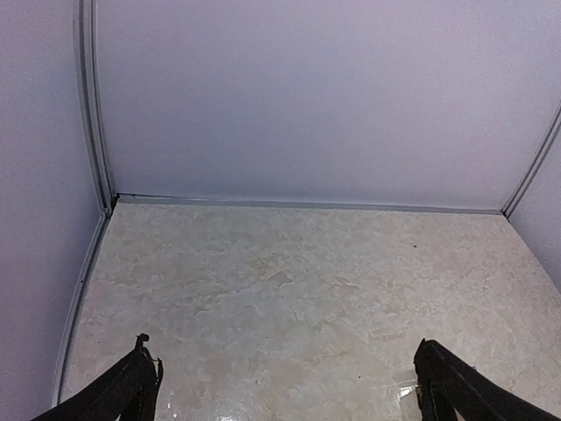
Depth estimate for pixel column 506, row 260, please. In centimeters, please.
65.9 cm
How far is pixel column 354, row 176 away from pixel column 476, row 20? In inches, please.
17.9 in
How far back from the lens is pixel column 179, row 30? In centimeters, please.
43.6 cm
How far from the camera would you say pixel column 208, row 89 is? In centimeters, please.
51.6 cm
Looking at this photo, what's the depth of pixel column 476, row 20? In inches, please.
18.4 in
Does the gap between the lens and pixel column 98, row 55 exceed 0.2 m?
Yes
